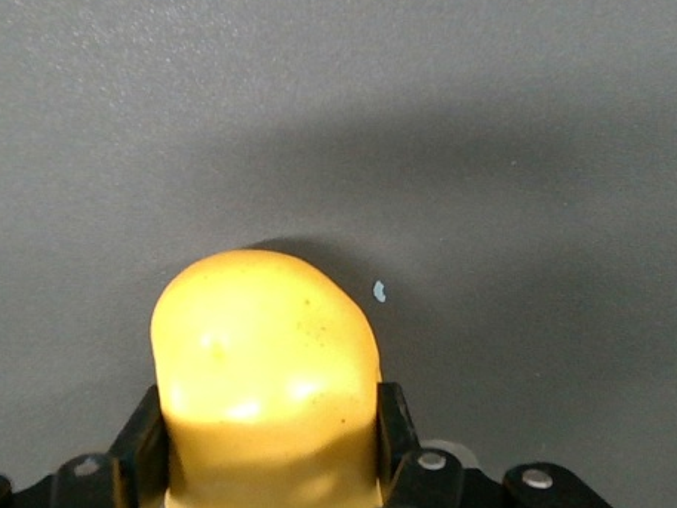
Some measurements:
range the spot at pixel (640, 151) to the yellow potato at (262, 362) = 121 millimeters
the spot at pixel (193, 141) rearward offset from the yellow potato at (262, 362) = 30 millimeters
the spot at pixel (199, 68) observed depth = 157 millimeters
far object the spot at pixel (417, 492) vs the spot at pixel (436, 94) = The spot at pixel (436, 94)
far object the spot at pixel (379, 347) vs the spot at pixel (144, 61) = The spot at pixel (379, 347)
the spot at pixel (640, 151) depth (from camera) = 165 millimeters
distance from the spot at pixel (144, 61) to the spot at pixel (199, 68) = 16 millimeters
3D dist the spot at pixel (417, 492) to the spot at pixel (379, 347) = 73 millimeters
